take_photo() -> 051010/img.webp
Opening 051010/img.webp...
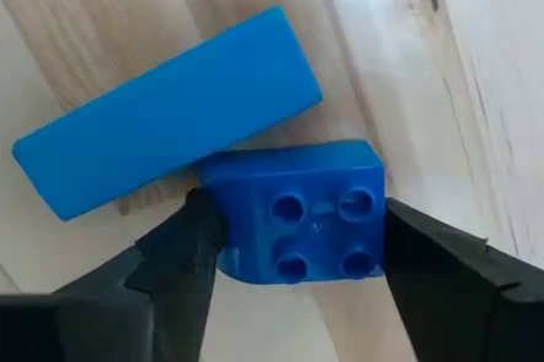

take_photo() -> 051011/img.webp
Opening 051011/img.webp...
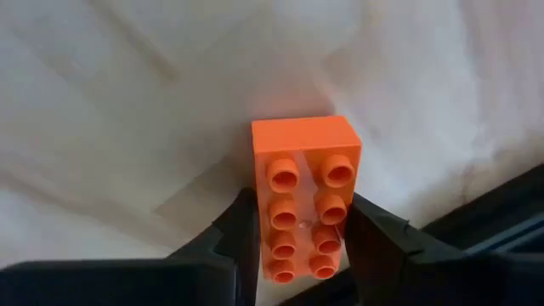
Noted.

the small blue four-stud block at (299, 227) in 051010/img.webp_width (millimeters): 37
